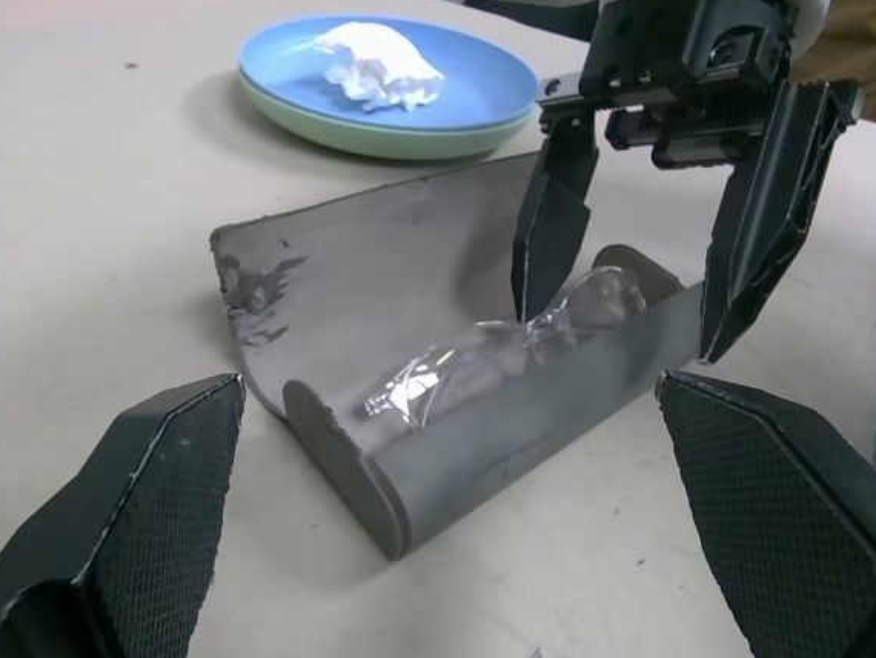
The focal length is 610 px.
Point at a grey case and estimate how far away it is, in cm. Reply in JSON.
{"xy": [415, 354], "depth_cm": 20.4}
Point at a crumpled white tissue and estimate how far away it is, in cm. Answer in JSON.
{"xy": [366, 63], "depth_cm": 34.8}
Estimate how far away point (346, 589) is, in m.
0.144
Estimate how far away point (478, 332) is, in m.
0.214
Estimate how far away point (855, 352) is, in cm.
24.7
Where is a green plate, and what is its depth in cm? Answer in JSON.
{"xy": [368, 139], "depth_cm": 30.6}
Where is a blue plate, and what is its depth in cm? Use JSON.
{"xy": [291, 56], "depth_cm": 39.9}
